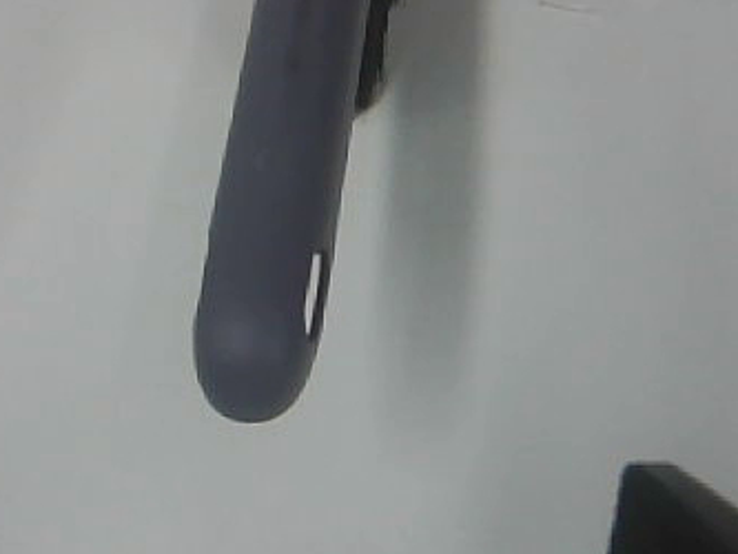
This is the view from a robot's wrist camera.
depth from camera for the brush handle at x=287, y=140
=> around 10.0 inches
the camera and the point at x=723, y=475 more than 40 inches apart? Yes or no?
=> no
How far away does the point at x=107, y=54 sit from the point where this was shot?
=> around 16.2 inches
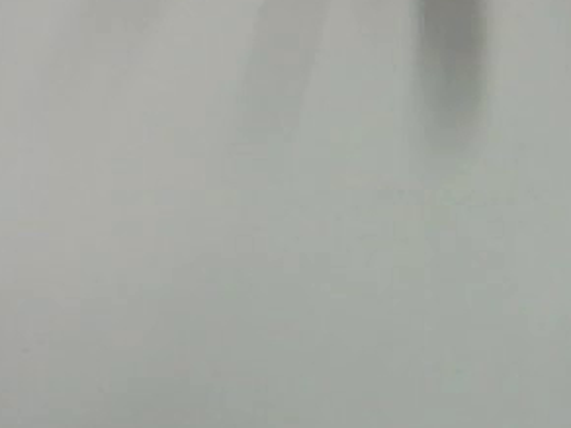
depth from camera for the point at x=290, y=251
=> around 16.3 inches
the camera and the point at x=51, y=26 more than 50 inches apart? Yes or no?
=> no
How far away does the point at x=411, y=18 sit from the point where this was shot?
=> around 19.0 inches
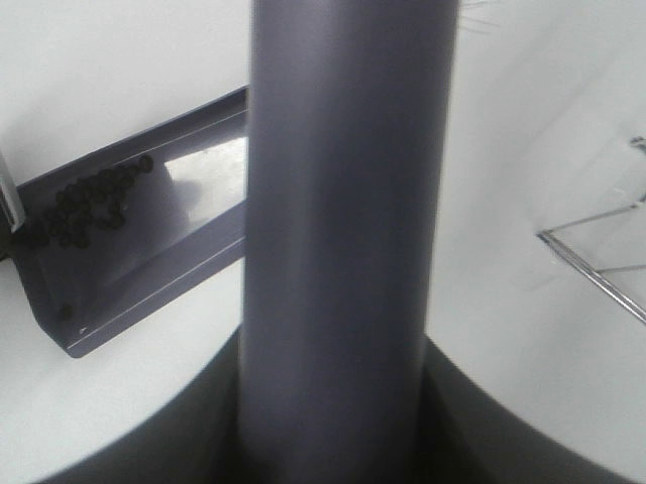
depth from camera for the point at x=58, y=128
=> around 13.8 inches
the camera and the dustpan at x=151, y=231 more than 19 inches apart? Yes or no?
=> no
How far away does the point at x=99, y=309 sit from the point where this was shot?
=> around 13.5 inches
